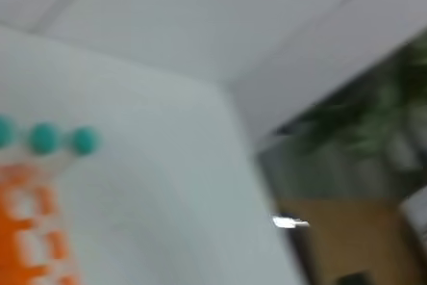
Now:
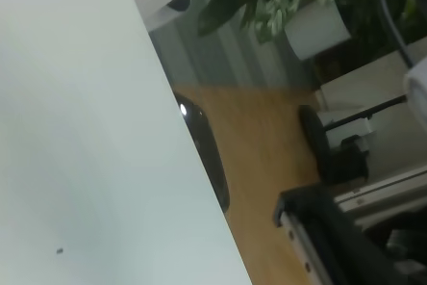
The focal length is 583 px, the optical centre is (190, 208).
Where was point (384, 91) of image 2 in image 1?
out of view
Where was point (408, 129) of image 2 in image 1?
out of view
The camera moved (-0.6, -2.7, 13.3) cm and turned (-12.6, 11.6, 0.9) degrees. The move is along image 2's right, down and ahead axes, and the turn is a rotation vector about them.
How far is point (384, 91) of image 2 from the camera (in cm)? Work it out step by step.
In image 1: out of view, so can't triangulate
Depth: about 464.0 cm
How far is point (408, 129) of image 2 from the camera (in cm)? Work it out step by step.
In image 1: out of view, so can't triangulate
Depth: about 453.1 cm
